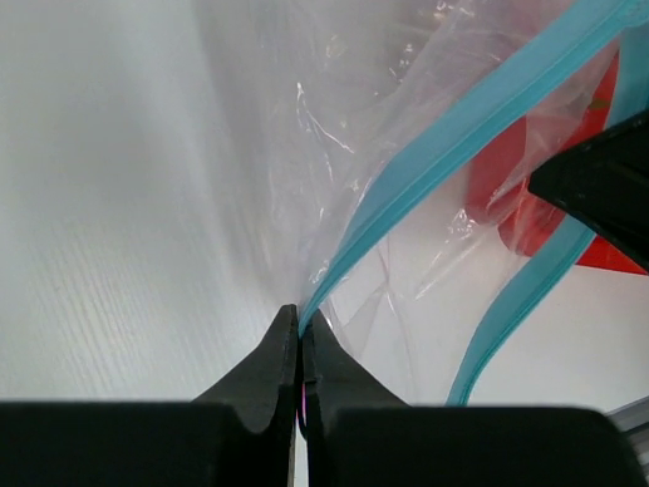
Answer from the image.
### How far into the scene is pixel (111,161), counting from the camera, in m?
Close to 0.268 m.

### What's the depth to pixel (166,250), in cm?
About 27.9 cm from the camera.

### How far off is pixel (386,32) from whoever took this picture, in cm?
About 30.0 cm from the camera.

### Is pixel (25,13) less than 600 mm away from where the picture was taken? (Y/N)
Y.

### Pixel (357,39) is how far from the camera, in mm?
296 mm.

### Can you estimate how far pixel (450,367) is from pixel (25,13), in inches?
About 12.8 in, straight-line.

